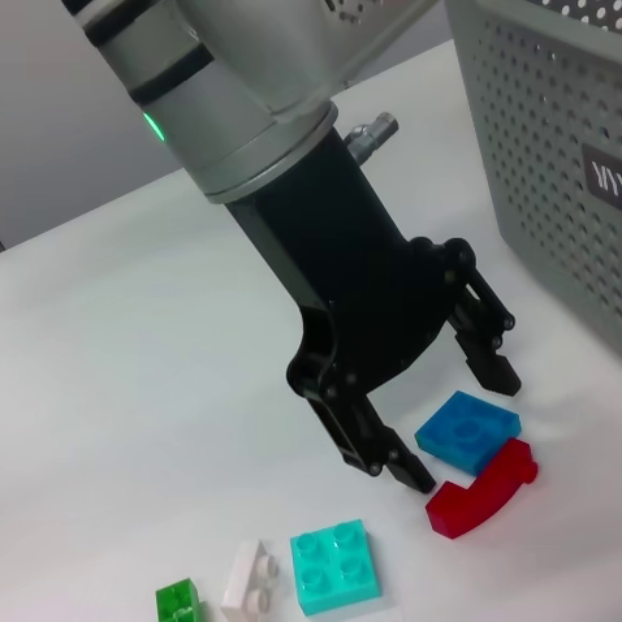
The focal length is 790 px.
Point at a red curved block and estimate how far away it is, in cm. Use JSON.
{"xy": [484, 488], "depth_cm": 31.7}
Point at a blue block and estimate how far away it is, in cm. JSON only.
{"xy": [466, 430], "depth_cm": 34.5}
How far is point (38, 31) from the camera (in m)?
0.715
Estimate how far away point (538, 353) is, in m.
0.381
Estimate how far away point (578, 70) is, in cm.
28.0
